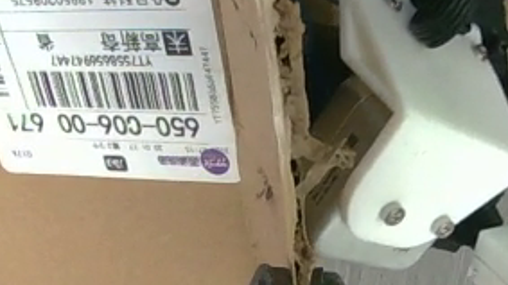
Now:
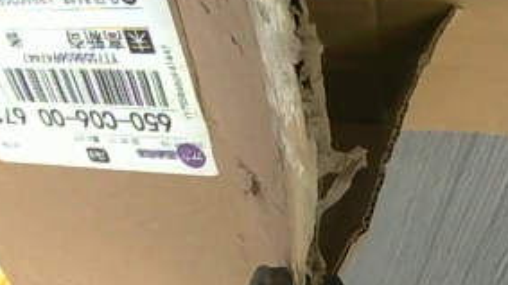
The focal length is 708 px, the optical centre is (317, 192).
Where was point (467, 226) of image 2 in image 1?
out of view
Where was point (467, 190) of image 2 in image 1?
out of view
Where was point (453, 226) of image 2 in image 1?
out of view
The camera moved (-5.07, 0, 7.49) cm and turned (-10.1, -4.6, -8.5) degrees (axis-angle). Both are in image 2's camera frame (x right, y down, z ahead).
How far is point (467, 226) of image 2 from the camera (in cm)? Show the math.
In image 1: out of view, so can't triangulate
Depth by eye ≈ 39.2 cm
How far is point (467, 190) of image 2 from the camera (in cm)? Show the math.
In image 1: out of view, so can't triangulate
Depth by eye ≈ 37.5 cm
